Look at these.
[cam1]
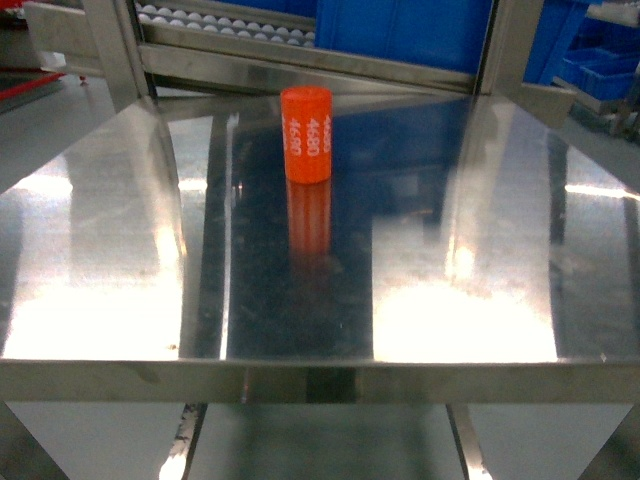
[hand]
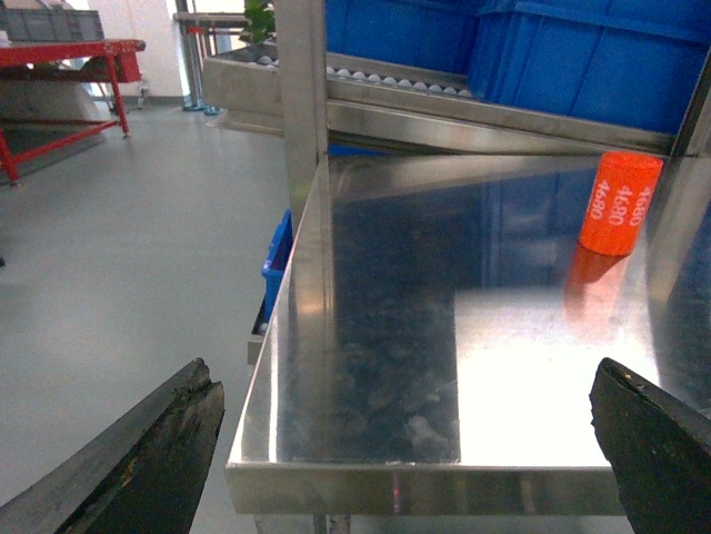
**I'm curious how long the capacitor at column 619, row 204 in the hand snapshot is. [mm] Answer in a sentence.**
The estimated length of the capacitor at column 619, row 204 in the hand snapshot is 94 mm.

